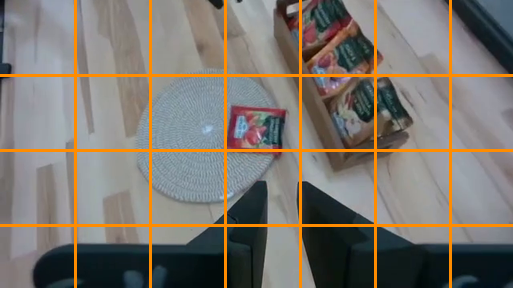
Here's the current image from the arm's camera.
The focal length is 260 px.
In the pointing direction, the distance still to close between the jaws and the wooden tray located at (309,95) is 241 millimeters.
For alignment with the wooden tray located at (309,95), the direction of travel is right.
